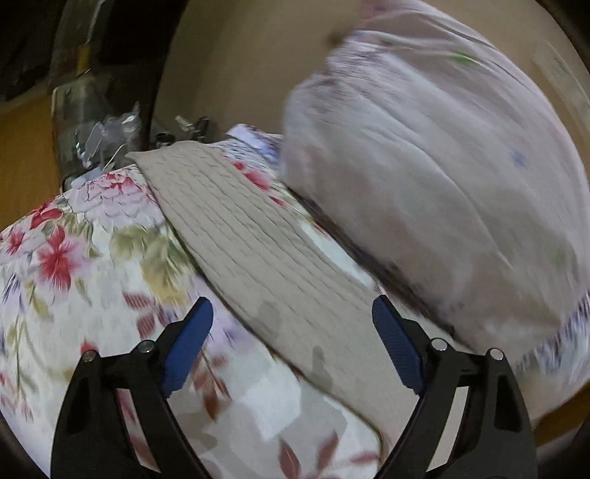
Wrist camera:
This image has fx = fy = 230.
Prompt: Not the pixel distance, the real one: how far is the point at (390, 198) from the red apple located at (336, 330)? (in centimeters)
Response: This photo doesn't show any red apple.

